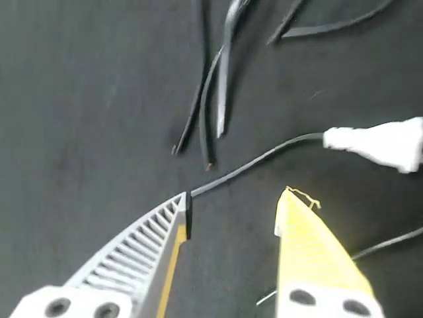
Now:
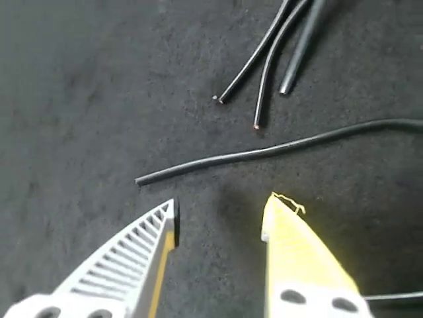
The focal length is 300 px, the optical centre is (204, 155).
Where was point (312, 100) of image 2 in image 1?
[242, 134]
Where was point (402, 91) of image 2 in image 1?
[299, 114]
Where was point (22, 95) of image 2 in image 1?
[20, 182]
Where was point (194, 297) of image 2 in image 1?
[201, 301]
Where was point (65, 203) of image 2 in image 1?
[81, 259]
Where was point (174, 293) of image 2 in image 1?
[185, 303]
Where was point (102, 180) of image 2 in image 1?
[105, 233]
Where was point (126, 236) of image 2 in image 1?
on the gripper
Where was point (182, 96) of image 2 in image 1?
[148, 152]
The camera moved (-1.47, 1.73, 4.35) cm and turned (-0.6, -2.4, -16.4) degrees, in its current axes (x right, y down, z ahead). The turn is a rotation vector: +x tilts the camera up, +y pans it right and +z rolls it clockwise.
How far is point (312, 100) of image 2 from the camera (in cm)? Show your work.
In image 1: (242, 134)
Lens distortion: small
With the camera's turn undone = (242, 134) rotated by (0.6, 2.4, 16.4) degrees = (260, 144)
Disparity in x = 260 - 312 = -52 px
Pixels from centre = 260 - 204 = 56 px
Depth = (focal length × move right - pixels from centre × move ahead) / disparity = (300 × (-1.47) - 56 × 4.35) / (-52) = (-441 - 243.6) / (-52) = -684.6 / (-52) = 13.2 cm
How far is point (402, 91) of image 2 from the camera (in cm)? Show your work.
In image 1: (299, 114)
Lens distortion: small
With the camera's turn undone = (299, 114) rotated by (0.6, 2.4, 16.4) degrees = (321, 141)
Disparity in x = 321 - 402 = -81 px
Pixels from centre = 321 - 204 = 117 px
Depth = (focal length × move right - pixels from centre × move ahead) / disparity = (300 × (-1.47) - 117 × 4.35) / (-81) = (-441 - 508.95) / (-81) = -949.95 / (-81) = 11.7 cm
